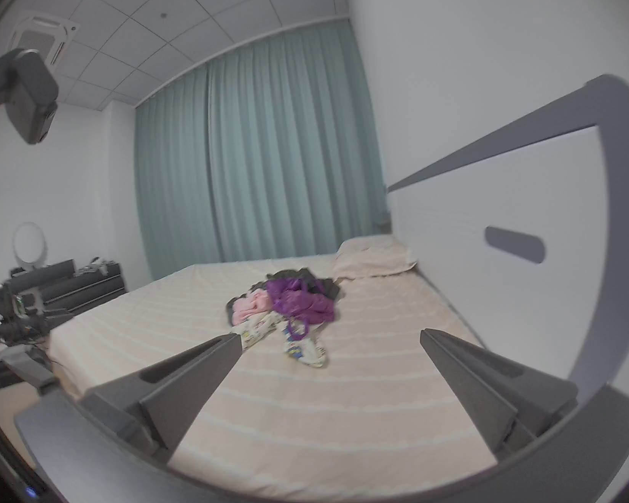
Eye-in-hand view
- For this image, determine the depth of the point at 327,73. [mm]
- 1503 mm.
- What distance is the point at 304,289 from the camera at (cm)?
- 69.2 cm.
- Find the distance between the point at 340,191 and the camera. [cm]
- 177.9 cm.
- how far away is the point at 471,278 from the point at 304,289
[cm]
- 51.4 cm.
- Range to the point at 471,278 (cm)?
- 39.7 cm.
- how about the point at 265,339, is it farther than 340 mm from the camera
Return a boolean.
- True
